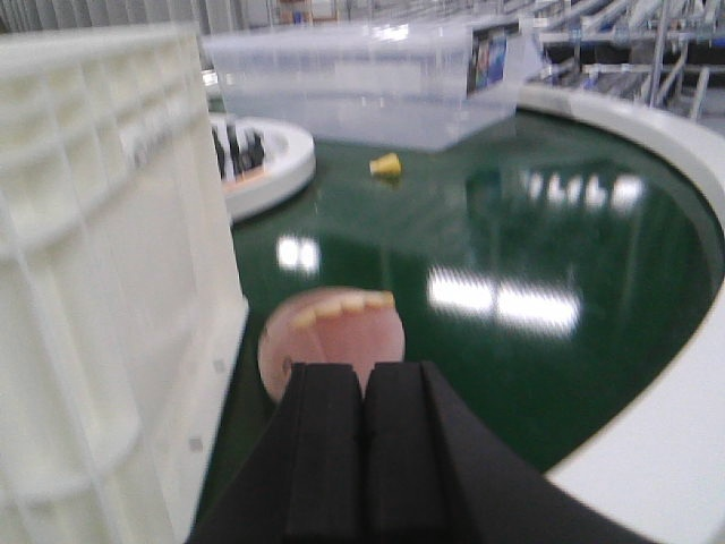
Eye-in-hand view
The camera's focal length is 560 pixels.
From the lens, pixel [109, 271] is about 23.8 cm away.
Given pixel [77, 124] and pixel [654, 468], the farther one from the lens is pixel [654, 468].
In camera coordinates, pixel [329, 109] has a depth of 105.4 cm.
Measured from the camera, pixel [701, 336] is 35.2 cm away.
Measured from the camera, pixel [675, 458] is 26.8 cm away.
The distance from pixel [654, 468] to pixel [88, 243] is 26.3 cm.
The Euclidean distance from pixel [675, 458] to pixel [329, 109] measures 89.3 cm.
